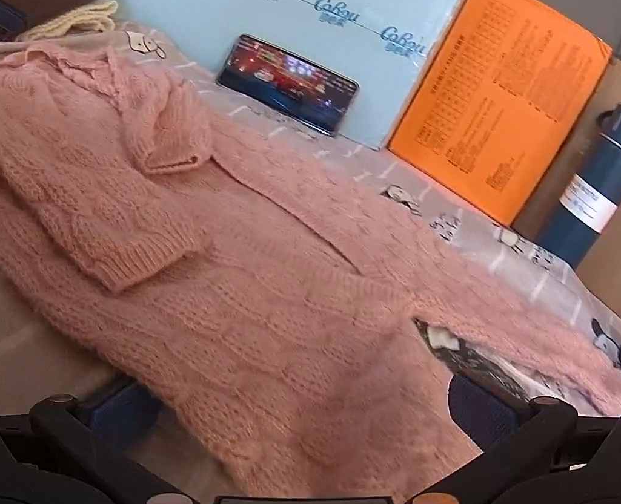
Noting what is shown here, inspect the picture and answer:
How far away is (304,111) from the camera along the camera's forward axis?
54.1 cm

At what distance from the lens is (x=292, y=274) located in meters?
0.233

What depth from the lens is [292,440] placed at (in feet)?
0.516

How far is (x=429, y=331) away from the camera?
0.267 m

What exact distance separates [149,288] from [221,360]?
0.046m

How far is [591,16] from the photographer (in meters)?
3.082

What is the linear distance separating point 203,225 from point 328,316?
8.3 cm

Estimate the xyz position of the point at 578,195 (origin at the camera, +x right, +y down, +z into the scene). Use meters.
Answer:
(0.315, -0.069, 0.464)

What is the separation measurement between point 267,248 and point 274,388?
0.091 meters

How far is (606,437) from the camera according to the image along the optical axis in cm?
6.7

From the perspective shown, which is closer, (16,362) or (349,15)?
(16,362)

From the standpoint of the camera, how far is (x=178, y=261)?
0.208m

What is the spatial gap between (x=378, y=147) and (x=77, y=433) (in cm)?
55.8

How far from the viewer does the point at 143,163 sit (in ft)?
0.848

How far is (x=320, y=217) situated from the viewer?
302 mm

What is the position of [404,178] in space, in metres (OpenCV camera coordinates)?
(0.105, -0.082, 0.496)

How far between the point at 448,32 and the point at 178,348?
0.564 m

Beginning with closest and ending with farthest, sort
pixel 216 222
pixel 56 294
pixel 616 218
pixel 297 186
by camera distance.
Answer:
pixel 56 294
pixel 216 222
pixel 297 186
pixel 616 218

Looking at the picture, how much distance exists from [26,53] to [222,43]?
0.277 m

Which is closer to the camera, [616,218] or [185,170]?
[185,170]

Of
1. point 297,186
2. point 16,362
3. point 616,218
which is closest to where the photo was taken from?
point 16,362

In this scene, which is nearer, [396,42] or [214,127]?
[214,127]

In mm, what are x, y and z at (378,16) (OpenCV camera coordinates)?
(84, -291, 500)
